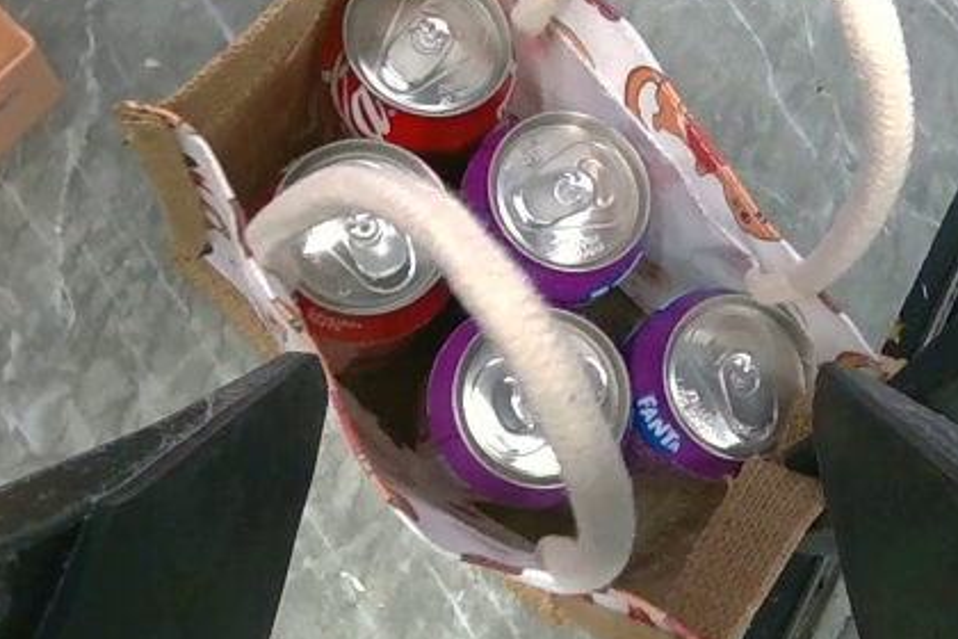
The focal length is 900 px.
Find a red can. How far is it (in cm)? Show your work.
Location: (418, 71)
Opposite edges: (333, 32), (511, 80)
Span in the image = sqrt((511 - 333)^2 + (80 - 32)^2) = 184 px
Real span ≈ 5.7 cm
Depth = focal length * real span / span in the image = 900 * 5.7 / 184 = 27.9 cm
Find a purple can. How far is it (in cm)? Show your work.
Location: (559, 185)
Opposite edges: (510, 126), (631, 272)
Span in the image = sqrt((631 - 510)^2 + (272 - 126)^2) = 190 px
Real span ≈ 6.1 cm
Depth = focal length * real span / span in the image = 900 * 6.1 / 190 = 28.9 cm
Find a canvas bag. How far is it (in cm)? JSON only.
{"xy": [710, 546], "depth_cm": 25.7}
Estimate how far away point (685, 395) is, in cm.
27.7
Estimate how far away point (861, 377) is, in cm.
14.8
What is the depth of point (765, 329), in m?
0.29
